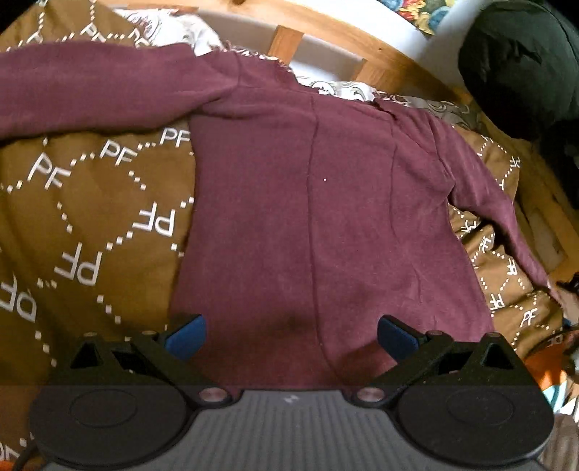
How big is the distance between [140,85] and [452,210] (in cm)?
44.8

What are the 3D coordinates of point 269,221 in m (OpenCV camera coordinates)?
(-0.019, -0.025, 0.231)

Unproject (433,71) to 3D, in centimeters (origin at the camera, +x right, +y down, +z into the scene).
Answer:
(37.2, -47.0, 51.5)

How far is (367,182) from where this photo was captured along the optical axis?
1.049 feet

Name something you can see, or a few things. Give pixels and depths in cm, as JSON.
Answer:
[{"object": "brown blanket", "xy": [91, 225], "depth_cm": 14.9}]

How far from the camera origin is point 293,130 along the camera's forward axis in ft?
0.967

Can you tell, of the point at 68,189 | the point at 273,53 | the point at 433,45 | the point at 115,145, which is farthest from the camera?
the point at 433,45

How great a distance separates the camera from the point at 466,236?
349 mm

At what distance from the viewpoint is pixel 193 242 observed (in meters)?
0.193

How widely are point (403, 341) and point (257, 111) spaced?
278mm

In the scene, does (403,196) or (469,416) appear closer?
(469,416)

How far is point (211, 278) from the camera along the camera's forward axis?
0.607 ft

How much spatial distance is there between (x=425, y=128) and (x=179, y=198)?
41.4cm

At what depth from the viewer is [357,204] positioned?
0.976ft

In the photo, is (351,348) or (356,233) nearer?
(351,348)

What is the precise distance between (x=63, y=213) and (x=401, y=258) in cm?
31.5

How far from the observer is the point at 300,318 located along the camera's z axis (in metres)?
0.195

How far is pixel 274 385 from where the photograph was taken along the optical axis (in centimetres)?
15.8
